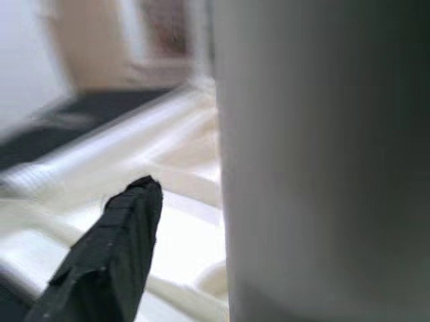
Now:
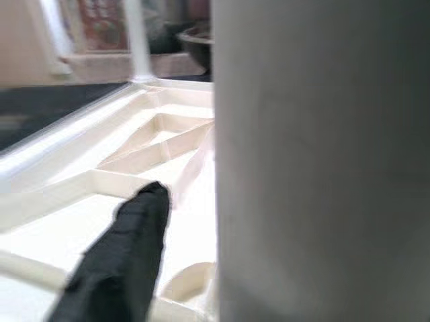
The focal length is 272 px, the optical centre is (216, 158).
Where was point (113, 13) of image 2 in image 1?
[180, 20]
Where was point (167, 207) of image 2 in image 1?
on the gripper
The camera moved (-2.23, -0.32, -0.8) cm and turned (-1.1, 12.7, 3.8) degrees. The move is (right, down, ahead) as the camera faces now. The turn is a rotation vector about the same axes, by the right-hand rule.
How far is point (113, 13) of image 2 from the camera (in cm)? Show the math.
Same point in image 1: (180, 20)
Lens distortion: small
Corrected for the turn = (180, 20) rotated by (1.1, -12.7, -3.8) degrees = (105, 10)
Parallax in x = 105 - 113 = -8 px, too small to triangulate
Estimated depth: about 81.4 cm
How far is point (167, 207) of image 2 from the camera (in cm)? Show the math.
Same point in image 1: it moves with the camera, so can't triangulate
Estimated depth: about 9.3 cm
